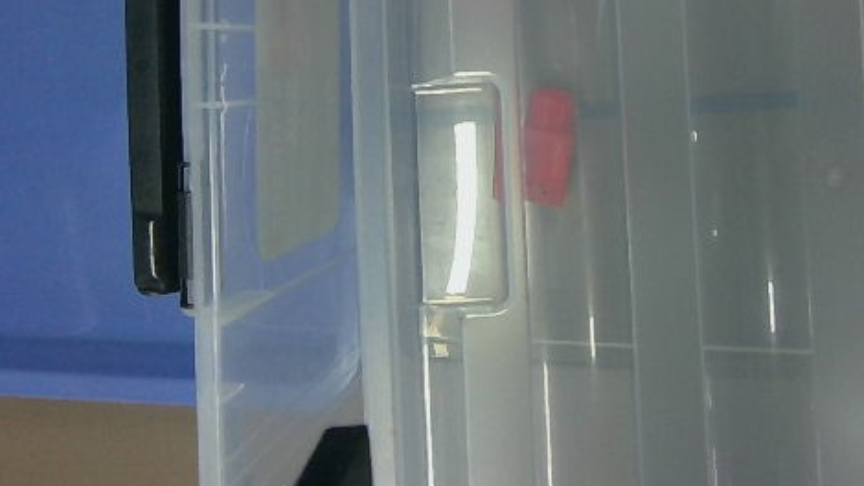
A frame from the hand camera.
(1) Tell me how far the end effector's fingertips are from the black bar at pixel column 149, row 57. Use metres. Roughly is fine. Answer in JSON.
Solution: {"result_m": 0.24}
